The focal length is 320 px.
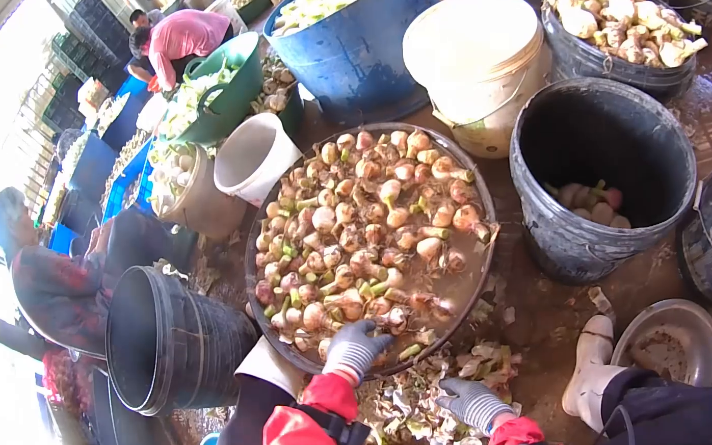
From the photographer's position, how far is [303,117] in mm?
1240

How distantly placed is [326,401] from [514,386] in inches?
18.30

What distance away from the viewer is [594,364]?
44.2cm

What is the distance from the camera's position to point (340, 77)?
838 millimetres

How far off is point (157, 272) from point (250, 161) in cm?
40.1

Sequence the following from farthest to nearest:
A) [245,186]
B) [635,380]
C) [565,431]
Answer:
[245,186] → [565,431] → [635,380]

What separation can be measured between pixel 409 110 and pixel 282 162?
0.426 meters

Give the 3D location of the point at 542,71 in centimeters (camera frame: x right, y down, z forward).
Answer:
(41.3, -34.7, 57.0)

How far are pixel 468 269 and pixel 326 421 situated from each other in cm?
37.4

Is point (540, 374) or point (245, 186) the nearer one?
point (540, 374)

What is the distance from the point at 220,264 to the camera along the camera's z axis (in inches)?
45.09

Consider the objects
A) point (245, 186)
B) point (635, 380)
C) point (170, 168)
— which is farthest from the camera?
point (170, 168)

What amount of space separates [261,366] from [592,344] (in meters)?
0.728

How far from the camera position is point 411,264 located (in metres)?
0.615

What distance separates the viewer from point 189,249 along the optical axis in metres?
1.232

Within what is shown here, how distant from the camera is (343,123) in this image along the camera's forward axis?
109.4 cm

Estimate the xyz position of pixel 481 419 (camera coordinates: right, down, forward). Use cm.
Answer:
(16.9, 29.7, 37.5)

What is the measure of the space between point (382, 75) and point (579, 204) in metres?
0.625

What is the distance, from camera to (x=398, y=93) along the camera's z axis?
89.1cm

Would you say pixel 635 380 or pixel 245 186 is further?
pixel 245 186

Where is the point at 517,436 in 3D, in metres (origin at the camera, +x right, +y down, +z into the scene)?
(0.195, 0.294, 0.311)

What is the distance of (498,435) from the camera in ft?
1.074
